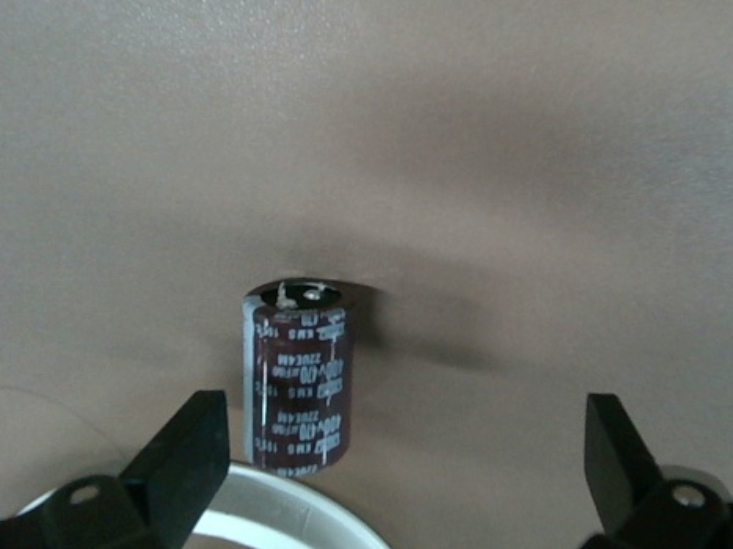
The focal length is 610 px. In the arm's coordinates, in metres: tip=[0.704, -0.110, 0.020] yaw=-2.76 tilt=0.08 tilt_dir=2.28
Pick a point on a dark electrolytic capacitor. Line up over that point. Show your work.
Dark electrolytic capacitor: pixel (299, 319)
Going straight down, the gripper lands at: (409, 385)
Gap right in the image: about -0.027 m
Gap up in the image: about 0.033 m
Image right, in the arm's axes = (cos(yaw), sin(yaw)) = (cos(-2.76), sin(-2.76)) = (-0.928, -0.372)
Image up, in the arm's axes = (-sin(yaw), cos(yaw)) = (0.372, -0.928)
Move = gap right * image right + gap up * image up = -0.027 * (-0.928, -0.372) + 0.033 * (0.372, -0.928) = (0.037, -0.021) m
New position = tip + move = (0.704, -0.110) + (0.037, -0.021) = (0.741, -0.131) m
Distance to move = sqrt(0.037^2 + (-0.021)^2) = 0.043 m
Already lined up (within 0.02 m)? 0.043 >= 0.02, so no
